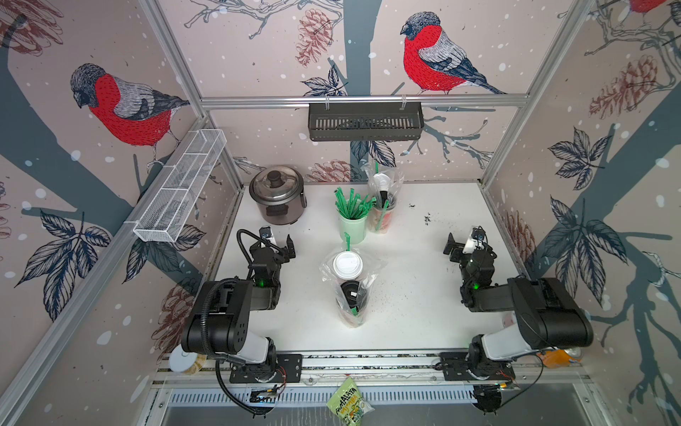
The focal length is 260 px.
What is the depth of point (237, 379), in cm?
73.1
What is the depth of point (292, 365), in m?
0.75
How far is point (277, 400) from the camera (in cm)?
71.1
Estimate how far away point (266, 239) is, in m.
0.78
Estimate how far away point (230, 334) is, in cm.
44.2
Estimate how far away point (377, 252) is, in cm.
100.6
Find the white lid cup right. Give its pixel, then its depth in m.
(383, 180), 0.996 m
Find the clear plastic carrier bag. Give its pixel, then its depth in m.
(385, 181), 0.992 m
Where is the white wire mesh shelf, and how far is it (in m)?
(202, 146), 0.931 m
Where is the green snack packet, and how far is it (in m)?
(347, 400), 0.695 m
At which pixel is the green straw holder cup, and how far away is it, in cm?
(356, 228), 96.4 cm
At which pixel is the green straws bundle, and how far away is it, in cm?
(354, 207), 98.0 cm
